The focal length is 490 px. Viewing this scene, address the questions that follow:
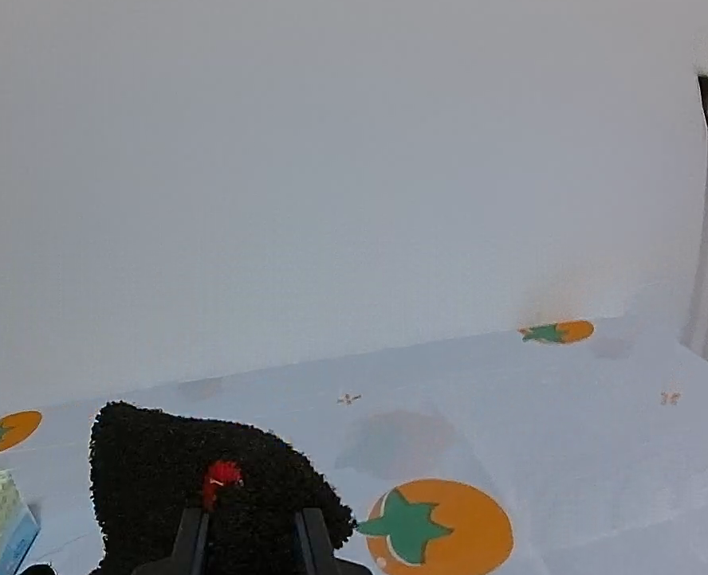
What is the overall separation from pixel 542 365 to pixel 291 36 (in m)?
0.359

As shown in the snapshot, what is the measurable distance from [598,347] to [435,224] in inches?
7.58

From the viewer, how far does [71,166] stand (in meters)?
0.399

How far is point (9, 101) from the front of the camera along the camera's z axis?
0.372 m

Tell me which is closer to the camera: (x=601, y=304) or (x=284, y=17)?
(x=284, y=17)

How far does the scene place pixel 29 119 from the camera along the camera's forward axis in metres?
0.381

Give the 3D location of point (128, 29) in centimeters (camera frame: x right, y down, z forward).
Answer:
(-18.6, -25.2, 38.0)

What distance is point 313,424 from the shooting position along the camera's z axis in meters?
0.353

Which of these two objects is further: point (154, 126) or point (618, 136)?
point (618, 136)

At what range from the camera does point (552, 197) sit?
476mm

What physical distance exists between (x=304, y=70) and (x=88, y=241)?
254 mm

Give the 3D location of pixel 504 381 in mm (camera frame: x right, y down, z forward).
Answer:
(125, 71, 390)

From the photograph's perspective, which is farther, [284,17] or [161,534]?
[284,17]

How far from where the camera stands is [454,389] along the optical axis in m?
0.384

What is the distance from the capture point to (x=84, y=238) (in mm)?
416

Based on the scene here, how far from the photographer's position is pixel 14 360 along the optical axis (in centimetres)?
42.7

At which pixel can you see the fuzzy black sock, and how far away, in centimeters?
(242, 566), 8.9 centimeters

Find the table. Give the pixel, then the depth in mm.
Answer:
[601, 566], 186 mm

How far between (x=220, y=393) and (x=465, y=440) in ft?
0.744
